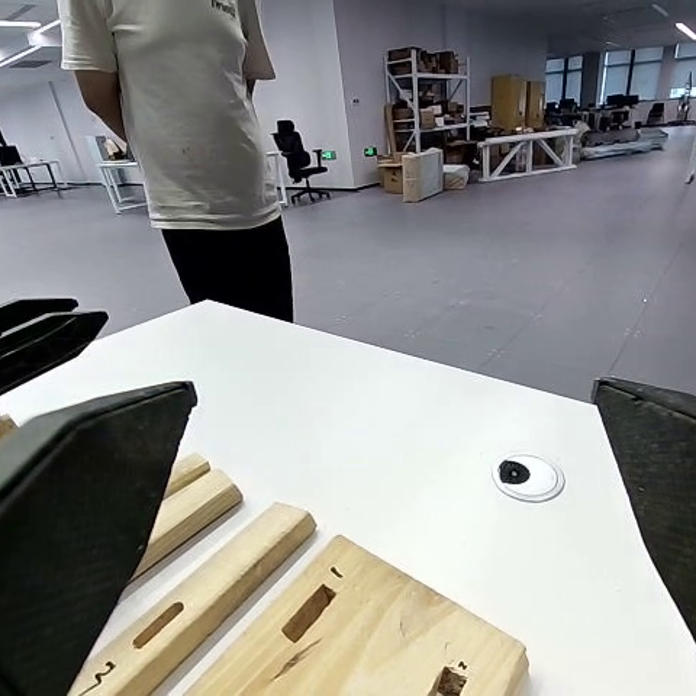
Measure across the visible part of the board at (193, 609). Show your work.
True size ≈ 3.5 cm
Endpoints: (176, 589), (212, 631)
Size in the image = sqrt((212 - 176)^2 + (631 - 589)^2) = 55 px
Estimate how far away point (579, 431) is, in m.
0.404
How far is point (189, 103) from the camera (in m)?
0.989
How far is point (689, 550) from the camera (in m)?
0.068
